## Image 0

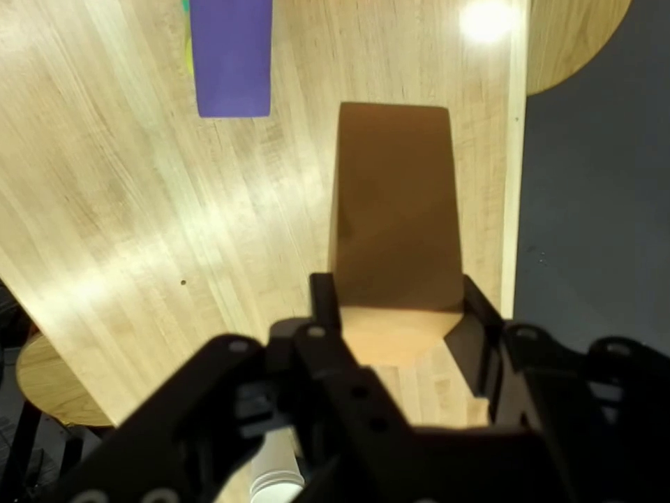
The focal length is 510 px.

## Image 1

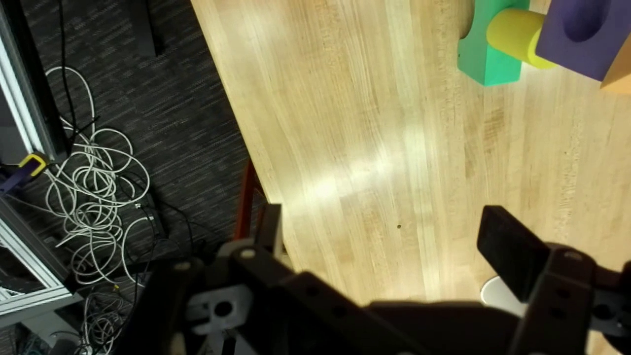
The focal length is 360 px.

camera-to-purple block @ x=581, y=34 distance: 0.8 feet.
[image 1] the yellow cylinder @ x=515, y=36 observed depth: 1.0 feet.
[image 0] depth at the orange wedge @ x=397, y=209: 0.5 feet.
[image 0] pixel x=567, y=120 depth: 5.5 feet.
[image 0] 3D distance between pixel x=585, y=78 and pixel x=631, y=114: 0.8 feet.
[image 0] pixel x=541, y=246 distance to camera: 6.4 feet.
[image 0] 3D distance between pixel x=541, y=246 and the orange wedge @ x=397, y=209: 6.3 feet.
